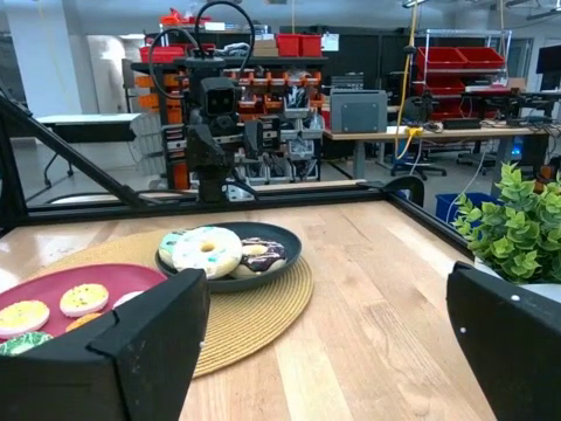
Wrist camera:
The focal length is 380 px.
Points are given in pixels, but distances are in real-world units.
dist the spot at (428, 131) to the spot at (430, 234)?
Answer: about 2142 mm
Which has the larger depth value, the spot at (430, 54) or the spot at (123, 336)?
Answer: the spot at (430, 54)
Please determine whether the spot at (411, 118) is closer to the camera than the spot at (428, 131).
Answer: no
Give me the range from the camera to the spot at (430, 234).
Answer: about 631 mm
